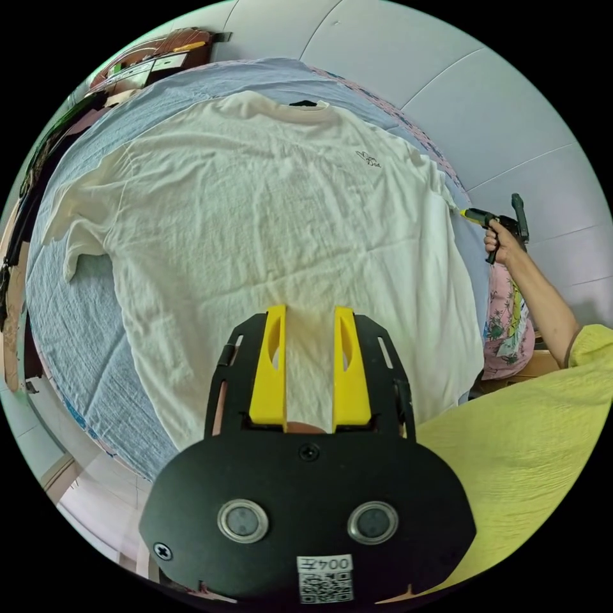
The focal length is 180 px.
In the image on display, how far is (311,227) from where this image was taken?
0.862 ft

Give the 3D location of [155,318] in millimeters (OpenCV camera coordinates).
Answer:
(-186, 9, 170)

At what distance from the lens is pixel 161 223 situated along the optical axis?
18.3 cm

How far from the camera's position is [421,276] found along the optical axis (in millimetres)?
342

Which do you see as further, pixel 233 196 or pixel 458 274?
pixel 458 274

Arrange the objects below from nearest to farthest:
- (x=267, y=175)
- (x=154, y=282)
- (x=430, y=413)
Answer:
(x=154, y=282) < (x=267, y=175) < (x=430, y=413)

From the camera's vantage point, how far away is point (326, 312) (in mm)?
259

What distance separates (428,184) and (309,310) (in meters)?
0.583

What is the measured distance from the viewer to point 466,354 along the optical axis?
39.3 cm

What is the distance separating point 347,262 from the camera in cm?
27.9

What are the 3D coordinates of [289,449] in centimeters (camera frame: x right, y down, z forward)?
(-0.6, 4.3, 4.7)

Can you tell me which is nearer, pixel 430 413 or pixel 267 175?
pixel 267 175

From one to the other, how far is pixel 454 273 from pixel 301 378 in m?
0.478

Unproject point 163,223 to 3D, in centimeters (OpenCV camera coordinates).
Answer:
(-20.5, -12.2, 18.4)

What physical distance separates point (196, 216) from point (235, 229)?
0.207 ft

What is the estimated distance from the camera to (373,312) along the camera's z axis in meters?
0.288

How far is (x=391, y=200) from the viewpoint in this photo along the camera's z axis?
1.109 feet

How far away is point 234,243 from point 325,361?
20.6cm

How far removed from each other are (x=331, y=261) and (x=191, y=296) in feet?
0.669

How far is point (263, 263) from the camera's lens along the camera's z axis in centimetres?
23.3

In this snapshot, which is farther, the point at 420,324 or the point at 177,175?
the point at 420,324

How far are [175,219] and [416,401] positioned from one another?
0.530 meters

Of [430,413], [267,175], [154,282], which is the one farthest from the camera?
[430,413]
